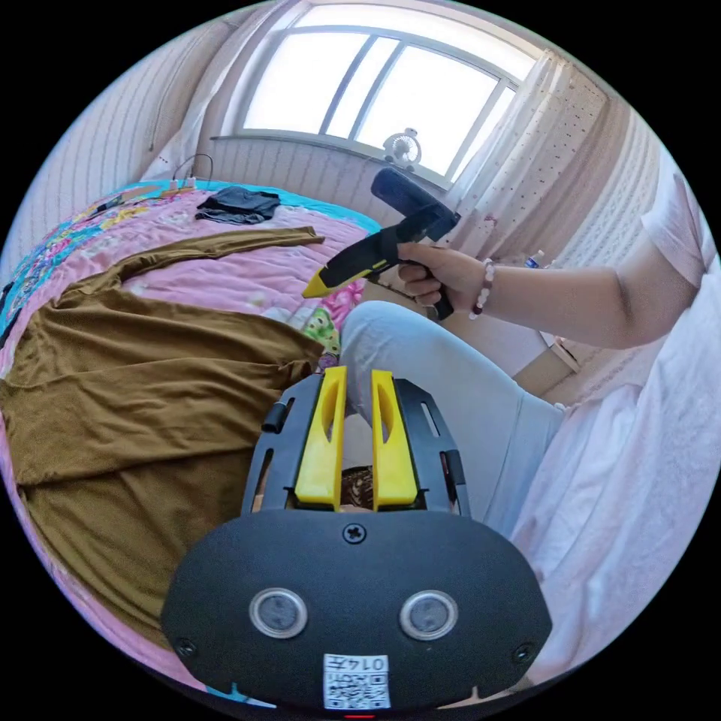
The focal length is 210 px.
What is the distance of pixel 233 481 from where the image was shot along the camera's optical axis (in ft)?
0.55

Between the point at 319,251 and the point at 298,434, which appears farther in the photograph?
the point at 319,251

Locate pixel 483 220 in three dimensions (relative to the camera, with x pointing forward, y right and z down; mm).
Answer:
(1035, 782, -951)

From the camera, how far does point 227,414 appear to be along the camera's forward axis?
191 millimetres

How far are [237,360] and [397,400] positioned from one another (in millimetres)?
222

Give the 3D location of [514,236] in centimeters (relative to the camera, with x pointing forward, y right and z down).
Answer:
(107.0, 106.2, -91.5)

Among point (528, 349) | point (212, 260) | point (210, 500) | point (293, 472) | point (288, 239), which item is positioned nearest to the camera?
point (293, 472)

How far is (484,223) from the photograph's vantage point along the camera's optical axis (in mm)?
1042

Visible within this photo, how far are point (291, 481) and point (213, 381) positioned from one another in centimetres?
20.5

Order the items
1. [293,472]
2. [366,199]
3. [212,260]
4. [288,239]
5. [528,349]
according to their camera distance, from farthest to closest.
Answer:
[366,199], [528,349], [288,239], [212,260], [293,472]

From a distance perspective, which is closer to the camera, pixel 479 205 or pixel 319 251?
pixel 319 251

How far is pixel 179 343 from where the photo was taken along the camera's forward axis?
0.671 ft

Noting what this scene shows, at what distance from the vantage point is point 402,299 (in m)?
1.76

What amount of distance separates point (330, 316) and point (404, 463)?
1.139 feet

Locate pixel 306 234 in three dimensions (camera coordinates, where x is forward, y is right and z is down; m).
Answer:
(0.512, -0.155, -0.372)

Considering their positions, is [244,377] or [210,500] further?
[244,377]

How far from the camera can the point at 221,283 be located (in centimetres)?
29.2

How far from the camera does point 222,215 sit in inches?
18.35

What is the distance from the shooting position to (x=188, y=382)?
0.617ft

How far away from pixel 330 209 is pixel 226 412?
3.171 ft

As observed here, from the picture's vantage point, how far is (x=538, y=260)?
2.668 ft

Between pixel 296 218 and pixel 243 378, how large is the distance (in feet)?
2.10

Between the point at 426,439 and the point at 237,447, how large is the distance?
19.2 cm
